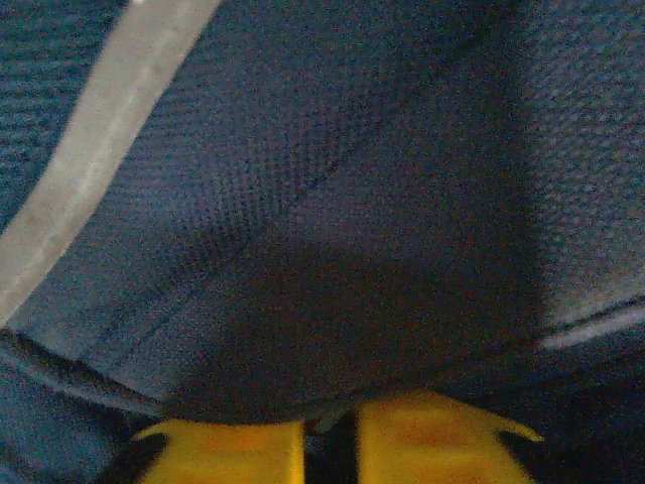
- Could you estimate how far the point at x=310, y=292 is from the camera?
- 6.6 centimetres.
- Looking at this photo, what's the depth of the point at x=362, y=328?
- Close to 6.6 centimetres.
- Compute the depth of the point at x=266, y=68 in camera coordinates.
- About 6.1 centimetres.
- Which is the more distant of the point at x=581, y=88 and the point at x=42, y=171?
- I'd go with the point at x=42, y=171.
